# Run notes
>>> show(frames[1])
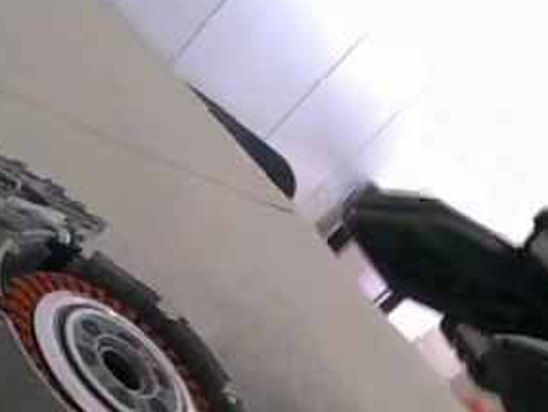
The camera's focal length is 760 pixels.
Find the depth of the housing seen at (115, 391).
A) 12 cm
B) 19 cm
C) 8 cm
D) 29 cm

B

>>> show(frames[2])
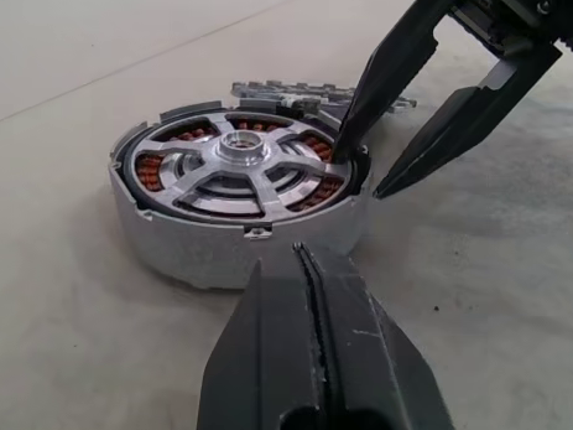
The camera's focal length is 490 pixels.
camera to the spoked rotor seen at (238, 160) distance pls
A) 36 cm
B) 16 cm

B

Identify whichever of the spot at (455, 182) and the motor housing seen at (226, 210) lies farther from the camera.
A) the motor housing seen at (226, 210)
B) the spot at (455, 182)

B

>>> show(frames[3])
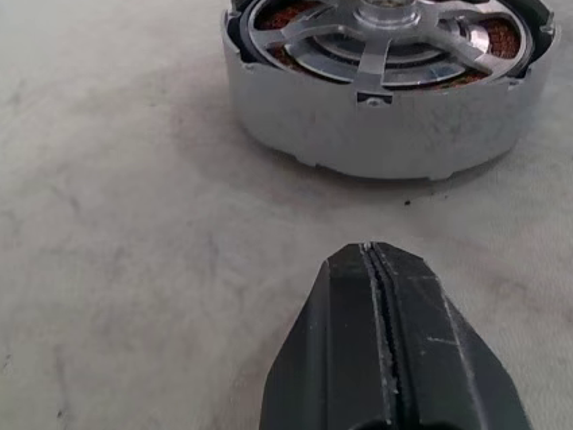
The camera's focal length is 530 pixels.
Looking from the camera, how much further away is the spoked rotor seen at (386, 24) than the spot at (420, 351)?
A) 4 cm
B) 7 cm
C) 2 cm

B

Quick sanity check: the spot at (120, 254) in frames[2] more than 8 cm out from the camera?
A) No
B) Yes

B

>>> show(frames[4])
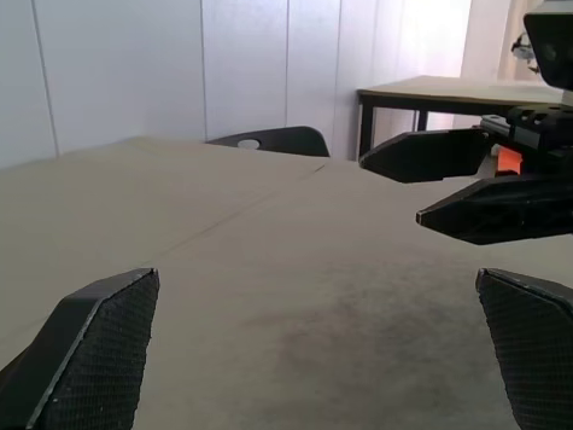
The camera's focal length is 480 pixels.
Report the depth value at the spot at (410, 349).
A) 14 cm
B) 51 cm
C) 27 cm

C

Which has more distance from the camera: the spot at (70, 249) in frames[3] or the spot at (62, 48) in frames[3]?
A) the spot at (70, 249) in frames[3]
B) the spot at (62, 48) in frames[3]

B

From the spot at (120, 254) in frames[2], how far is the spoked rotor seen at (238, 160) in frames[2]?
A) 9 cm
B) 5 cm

B

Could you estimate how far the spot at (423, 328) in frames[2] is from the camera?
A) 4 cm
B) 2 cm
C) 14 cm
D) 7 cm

C

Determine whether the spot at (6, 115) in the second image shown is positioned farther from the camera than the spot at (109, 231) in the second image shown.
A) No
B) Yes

B

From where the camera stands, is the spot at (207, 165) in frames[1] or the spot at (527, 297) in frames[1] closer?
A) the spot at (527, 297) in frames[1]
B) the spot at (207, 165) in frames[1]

A

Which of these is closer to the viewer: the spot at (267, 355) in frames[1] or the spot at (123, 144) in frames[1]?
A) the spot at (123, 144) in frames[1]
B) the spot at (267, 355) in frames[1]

B

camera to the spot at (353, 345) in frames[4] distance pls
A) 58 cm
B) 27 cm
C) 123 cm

B

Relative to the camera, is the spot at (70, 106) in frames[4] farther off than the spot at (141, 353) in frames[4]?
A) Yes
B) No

A

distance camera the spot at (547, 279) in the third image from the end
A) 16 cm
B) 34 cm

A

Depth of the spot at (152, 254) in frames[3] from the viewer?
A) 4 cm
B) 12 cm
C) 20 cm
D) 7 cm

B

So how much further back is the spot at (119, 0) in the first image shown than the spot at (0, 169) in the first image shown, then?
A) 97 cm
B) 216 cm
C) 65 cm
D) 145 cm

C

